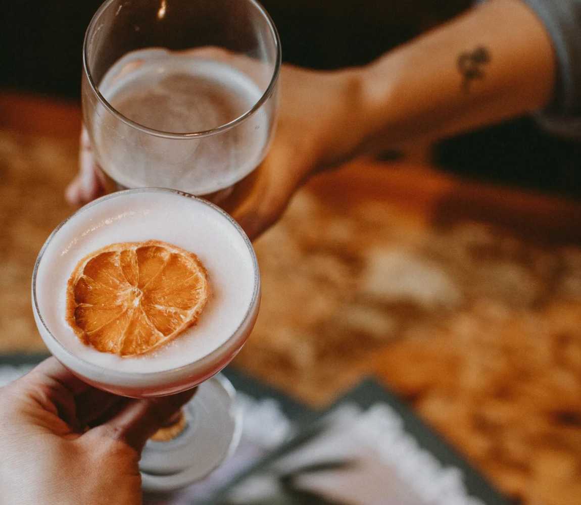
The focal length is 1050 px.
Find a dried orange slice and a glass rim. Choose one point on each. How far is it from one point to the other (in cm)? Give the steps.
Dried orange slice: pixel (136, 296), depth ≈ 41.9 cm
Glass rim: pixel (171, 370), depth ≈ 40.4 cm
Gap in the image plane ≈ 3.2 cm
Depth gap = 41.9 - 40.4 = 1.5 cm
Total distance = √(gap in the image plane² + depth gap²) = √(3.2² + 1.5²) = 3.5 cm
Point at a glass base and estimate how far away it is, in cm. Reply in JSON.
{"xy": [195, 440], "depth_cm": 57.6}
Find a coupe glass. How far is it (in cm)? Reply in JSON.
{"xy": [188, 373], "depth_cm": 40.8}
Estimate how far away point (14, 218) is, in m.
0.670
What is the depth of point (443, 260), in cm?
67.8
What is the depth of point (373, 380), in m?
0.613
